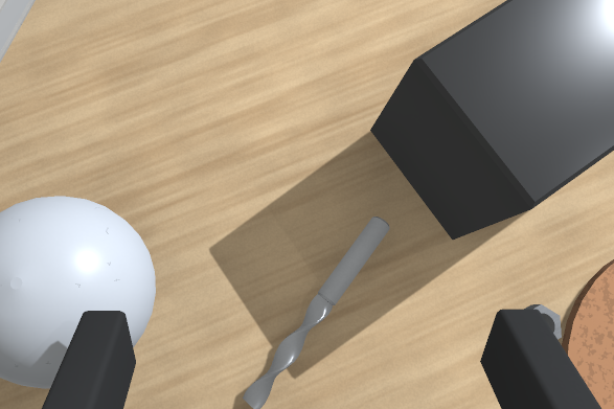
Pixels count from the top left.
Fingertips to the ball at (46, 283): how far?
6.7 cm
Fingertips to the drill bit at (319, 308): how far?
5.0 cm
Fingertips to the block at (525, 91): how far?
9.0 cm
Fingertips to point (522, 180): how far?
7.0 cm
Fingertips to point (448, 287): how far?
8.1 cm
Fingertips to point (258, 143): how far?
9.0 cm
